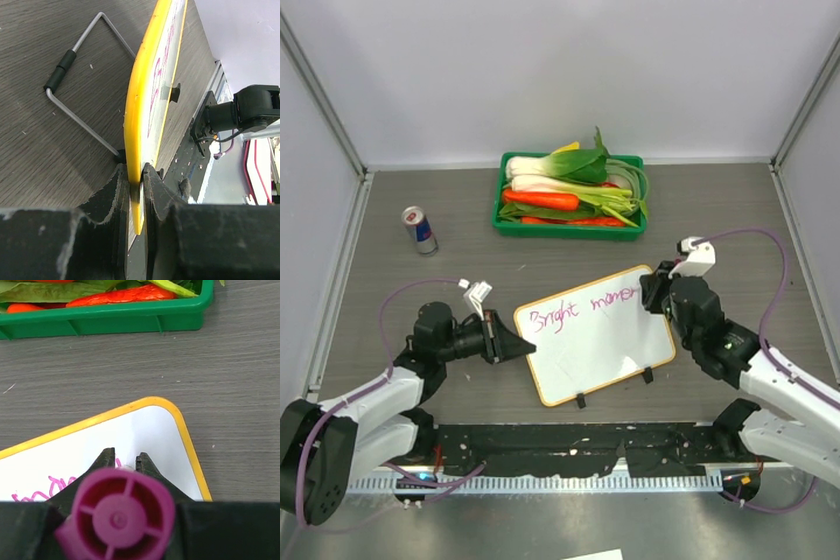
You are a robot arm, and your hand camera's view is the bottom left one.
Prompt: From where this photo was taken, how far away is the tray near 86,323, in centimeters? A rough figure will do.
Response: 37 centimeters

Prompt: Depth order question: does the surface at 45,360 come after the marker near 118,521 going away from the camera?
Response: yes

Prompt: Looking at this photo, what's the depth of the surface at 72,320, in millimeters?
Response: 366 millimeters

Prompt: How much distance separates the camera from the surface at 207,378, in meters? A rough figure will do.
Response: 0.33 meters

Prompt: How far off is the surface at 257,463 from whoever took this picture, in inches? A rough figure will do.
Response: 11 inches

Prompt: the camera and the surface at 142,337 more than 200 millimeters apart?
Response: yes

